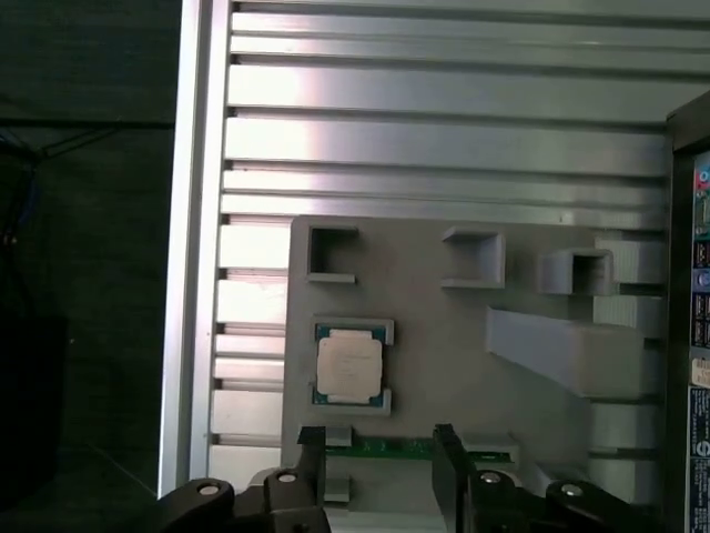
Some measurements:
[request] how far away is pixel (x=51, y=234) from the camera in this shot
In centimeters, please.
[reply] It's about 117.1 centimeters away.
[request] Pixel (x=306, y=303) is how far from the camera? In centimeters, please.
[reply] About 31.3 centimeters from the camera.
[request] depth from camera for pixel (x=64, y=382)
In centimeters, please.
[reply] I'd say 115.0 centimeters.
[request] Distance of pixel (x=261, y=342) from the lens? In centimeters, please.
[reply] 32.1 centimeters or so.
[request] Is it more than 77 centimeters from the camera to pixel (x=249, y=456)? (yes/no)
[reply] No.
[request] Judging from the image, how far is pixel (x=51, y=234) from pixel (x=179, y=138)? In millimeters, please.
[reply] Straight line: 1087 millimeters.
